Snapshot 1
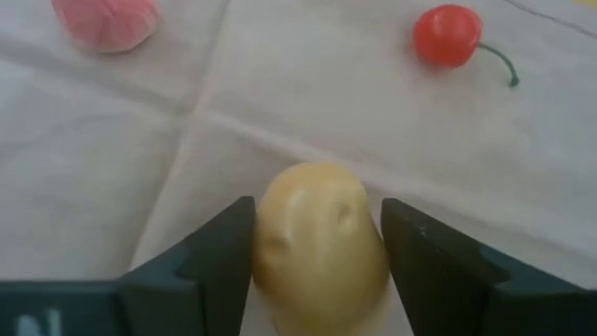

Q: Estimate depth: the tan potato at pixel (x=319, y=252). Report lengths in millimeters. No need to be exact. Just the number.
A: 88
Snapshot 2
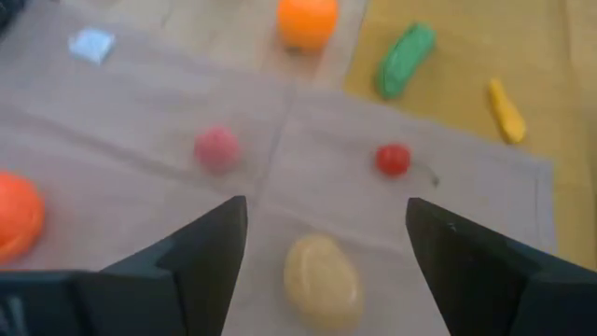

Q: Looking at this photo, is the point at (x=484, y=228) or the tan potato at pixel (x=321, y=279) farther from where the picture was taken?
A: tan potato at pixel (x=321, y=279)
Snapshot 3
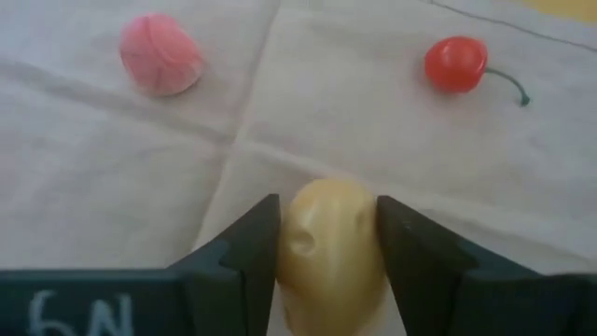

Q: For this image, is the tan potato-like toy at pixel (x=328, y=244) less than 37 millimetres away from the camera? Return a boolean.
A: false
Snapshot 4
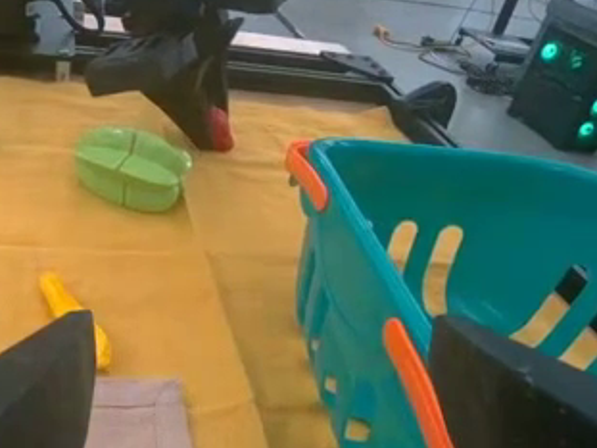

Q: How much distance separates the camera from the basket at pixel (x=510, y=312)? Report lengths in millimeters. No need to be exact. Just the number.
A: 356
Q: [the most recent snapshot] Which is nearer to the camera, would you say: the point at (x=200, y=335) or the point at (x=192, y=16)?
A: point at (x=200, y=335)
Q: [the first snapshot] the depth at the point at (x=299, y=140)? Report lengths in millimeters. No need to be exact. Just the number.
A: 131
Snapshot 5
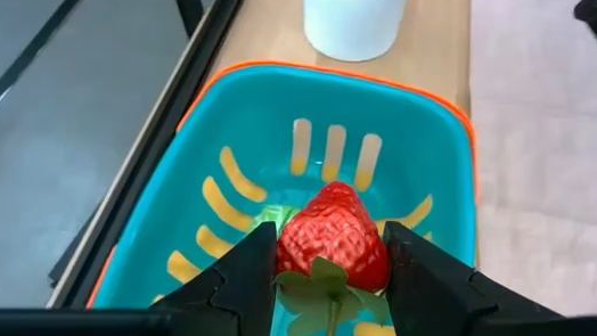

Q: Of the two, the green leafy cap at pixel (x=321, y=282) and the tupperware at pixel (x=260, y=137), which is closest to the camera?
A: green leafy cap
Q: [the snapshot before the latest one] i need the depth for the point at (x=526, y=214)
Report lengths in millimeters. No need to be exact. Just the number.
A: 345
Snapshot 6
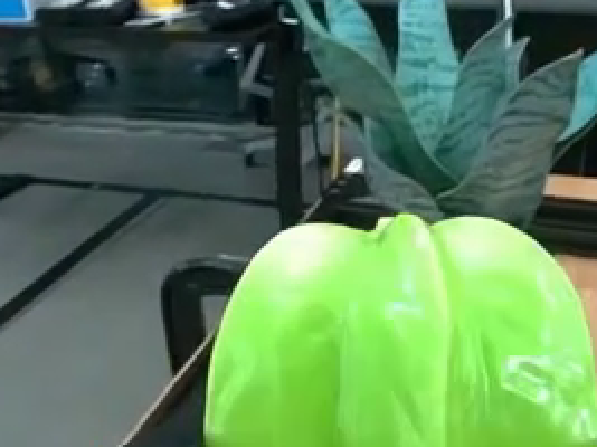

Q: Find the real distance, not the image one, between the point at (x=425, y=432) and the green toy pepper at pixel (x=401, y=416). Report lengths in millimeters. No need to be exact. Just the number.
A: 3
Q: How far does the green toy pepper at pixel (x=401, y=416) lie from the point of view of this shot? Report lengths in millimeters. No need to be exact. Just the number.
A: 79
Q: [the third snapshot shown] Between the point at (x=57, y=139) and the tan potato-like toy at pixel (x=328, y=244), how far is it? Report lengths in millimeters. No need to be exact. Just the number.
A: 123
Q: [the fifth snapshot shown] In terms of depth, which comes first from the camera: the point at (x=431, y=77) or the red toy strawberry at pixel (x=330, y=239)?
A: red toy strawberry at pixel (x=330, y=239)
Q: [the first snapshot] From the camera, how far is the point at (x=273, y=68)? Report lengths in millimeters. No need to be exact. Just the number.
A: 136
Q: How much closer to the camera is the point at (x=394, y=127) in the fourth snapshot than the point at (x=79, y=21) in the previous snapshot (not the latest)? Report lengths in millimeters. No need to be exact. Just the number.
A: 1124
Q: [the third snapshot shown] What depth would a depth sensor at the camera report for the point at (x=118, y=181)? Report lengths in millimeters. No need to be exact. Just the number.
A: 125
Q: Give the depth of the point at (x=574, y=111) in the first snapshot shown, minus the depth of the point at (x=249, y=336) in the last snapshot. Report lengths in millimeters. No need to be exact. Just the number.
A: 77
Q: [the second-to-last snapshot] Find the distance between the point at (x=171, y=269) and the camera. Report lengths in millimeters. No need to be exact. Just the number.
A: 213
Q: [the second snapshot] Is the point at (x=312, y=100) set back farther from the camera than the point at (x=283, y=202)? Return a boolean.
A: true
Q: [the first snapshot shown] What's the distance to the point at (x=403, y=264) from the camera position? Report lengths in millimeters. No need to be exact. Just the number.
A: 92
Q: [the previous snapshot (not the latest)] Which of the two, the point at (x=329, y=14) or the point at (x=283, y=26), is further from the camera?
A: point at (x=283, y=26)
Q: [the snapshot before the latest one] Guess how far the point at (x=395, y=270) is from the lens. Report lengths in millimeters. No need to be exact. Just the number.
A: 89
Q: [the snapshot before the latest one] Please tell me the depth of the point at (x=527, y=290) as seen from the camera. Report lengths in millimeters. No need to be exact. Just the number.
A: 253
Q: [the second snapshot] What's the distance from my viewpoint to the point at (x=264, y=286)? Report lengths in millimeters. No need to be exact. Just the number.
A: 189
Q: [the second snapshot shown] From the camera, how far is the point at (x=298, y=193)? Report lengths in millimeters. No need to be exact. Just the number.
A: 220
